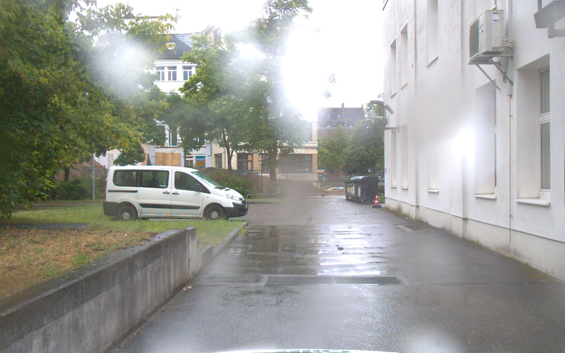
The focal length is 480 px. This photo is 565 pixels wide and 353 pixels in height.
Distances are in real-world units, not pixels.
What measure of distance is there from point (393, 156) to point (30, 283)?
18089mm

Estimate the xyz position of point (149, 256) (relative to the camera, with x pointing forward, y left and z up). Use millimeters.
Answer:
(5197, 1504, -867)

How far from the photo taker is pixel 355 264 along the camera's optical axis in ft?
28.7

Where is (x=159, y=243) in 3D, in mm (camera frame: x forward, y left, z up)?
(5588, 1500, -780)

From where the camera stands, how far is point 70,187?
29.7m

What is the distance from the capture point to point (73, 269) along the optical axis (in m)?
4.07

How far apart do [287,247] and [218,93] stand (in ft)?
102

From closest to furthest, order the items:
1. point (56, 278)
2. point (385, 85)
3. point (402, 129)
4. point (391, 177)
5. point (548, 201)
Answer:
point (56, 278) → point (548, 201) → point (402, 129) → point (391, 177) → point (385, 85)

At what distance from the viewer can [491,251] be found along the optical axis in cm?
938

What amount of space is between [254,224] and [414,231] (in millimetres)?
5419

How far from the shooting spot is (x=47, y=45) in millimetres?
6196

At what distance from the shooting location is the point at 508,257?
891 cm

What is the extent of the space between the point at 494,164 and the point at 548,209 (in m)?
2.87

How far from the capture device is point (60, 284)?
374 centimetres

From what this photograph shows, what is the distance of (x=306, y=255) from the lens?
973cm

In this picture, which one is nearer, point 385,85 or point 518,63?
point 518,63

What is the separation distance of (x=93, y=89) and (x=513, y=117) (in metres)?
7.29

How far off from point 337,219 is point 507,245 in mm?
7903

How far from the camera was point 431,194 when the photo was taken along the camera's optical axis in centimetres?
1432

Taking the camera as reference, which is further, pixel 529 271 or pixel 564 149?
pixel 529 271

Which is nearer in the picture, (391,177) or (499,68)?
(499,68)

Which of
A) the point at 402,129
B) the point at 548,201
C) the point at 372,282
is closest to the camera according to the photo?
the point at 372,282

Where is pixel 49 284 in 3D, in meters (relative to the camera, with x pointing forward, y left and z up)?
(3.58, 1.79, -0.80)
